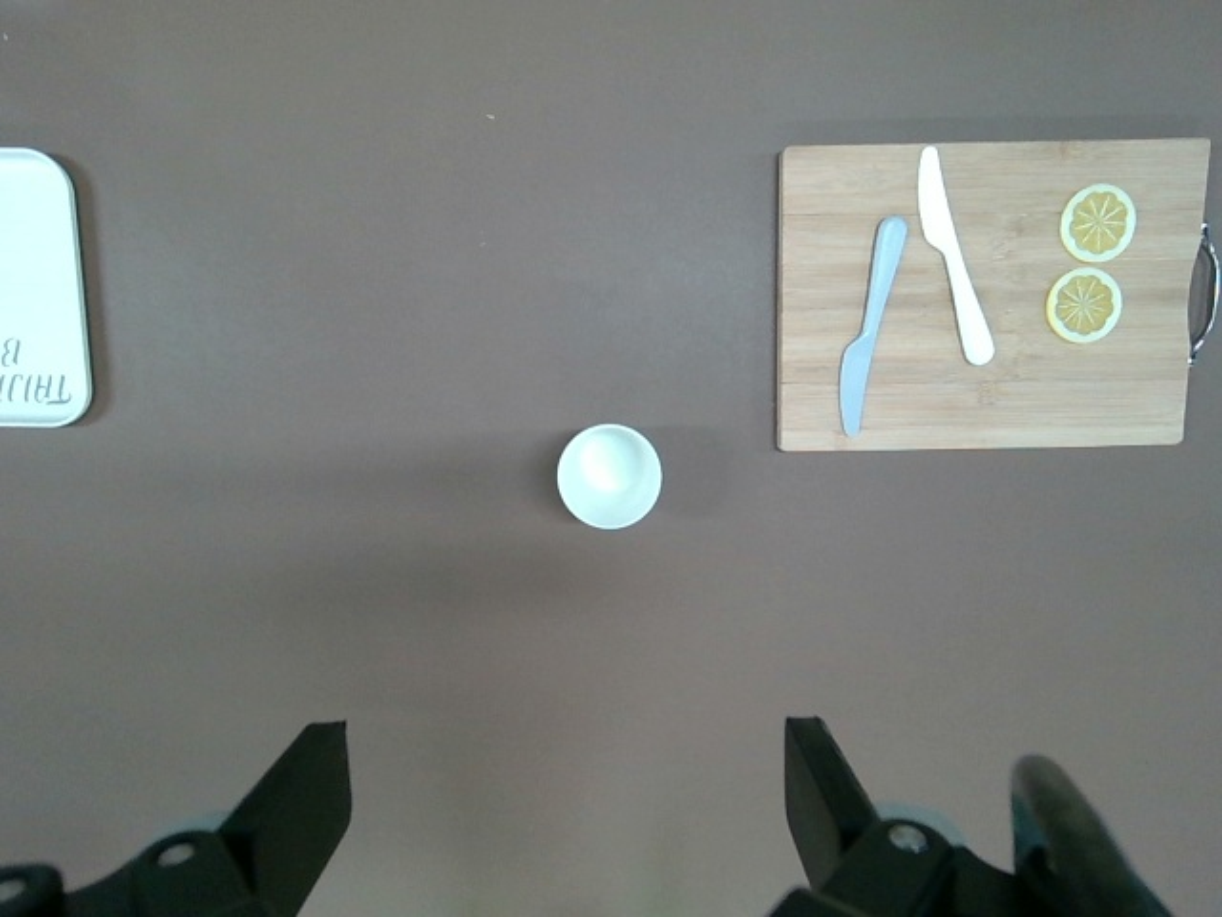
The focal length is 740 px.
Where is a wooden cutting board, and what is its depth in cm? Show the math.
Pixel: (1011, 402)
Endpoints: (990, 141), (995, 447)
Apparent span = √((995 − 990)² + (447 − 141)²) = 306 px
Real span ≈ 24.3 cm
Depth = focal length × real span / apparent span = 740 × 24.3 / 306 = 58.8 cm
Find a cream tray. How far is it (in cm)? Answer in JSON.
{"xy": [35, 268], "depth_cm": 59.5}
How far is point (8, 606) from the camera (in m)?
0.640
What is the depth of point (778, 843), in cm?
67.0
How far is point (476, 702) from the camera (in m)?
0.651
